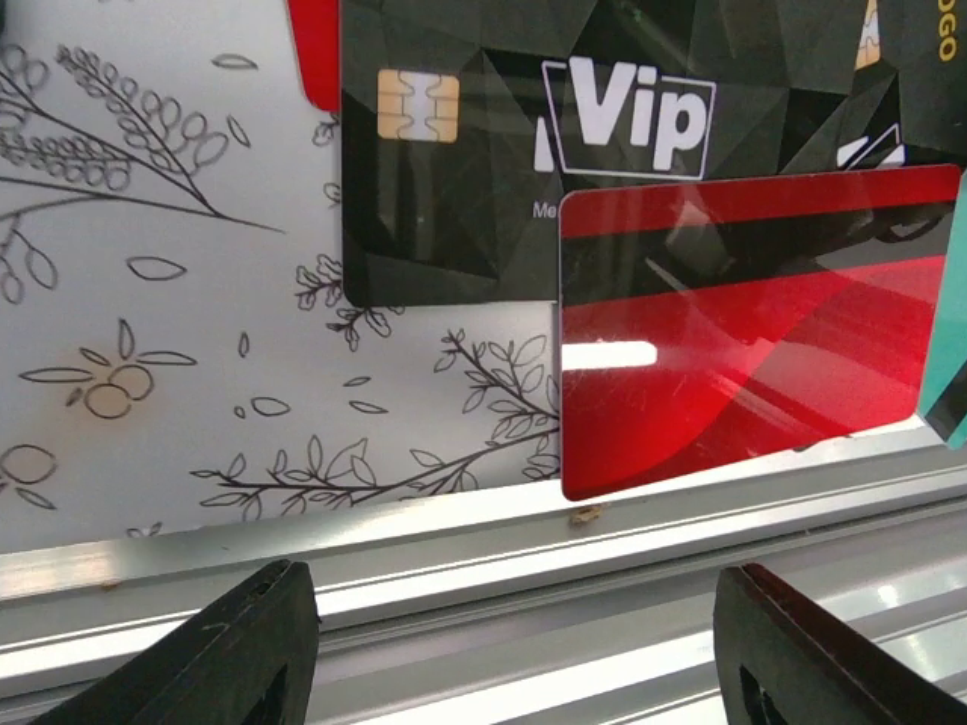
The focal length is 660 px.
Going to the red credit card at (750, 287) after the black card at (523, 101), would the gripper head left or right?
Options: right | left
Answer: right
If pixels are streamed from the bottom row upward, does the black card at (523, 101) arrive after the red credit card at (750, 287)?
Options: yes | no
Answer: yes
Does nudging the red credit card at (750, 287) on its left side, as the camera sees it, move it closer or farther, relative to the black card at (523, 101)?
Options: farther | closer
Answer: farther
